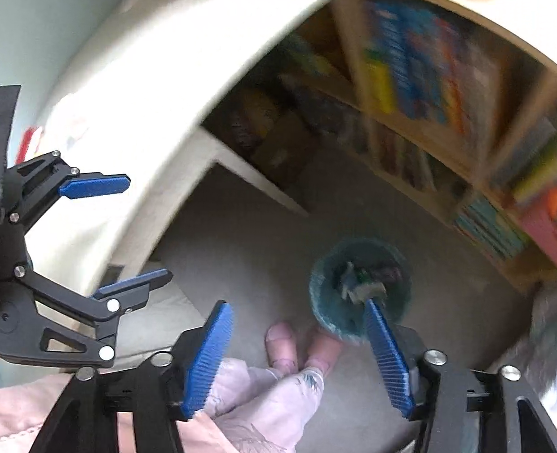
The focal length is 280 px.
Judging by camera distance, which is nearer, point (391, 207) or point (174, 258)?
point (391, 207)

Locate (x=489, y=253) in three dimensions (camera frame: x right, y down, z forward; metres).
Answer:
(0.628, 0.076, 0.644)

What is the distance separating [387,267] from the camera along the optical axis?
27.03 inches

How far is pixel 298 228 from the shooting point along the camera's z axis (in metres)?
0.943

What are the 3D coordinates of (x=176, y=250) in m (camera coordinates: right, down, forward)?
(-0.436, 0.100, 1.119)

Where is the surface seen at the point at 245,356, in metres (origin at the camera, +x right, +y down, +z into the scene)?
(-0.125, 0.472, 0.931)

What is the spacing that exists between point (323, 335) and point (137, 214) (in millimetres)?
675

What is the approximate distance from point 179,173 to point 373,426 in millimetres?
946

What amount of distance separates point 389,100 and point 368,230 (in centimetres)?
46.0

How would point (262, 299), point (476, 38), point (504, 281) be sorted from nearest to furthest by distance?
point (476, 38) → point (504, 281) → point (262, 299)

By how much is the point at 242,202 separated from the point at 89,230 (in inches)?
30.95

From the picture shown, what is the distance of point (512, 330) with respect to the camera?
603 mm

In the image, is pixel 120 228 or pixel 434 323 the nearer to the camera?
pixel 120 228

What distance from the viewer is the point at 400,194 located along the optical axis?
32.78 inches

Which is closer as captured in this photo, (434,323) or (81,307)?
(81,307)

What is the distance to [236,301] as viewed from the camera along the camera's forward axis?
98.1cm

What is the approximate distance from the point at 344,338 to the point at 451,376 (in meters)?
0.568

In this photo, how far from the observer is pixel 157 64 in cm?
27.0

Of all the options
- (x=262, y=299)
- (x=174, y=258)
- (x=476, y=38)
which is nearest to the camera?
(x=476, y=38)

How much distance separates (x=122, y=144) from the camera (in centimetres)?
25.9

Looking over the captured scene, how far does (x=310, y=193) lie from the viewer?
3.110 ft

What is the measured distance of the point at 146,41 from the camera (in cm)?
30.4

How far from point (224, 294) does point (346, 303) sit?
47.0 centimetres
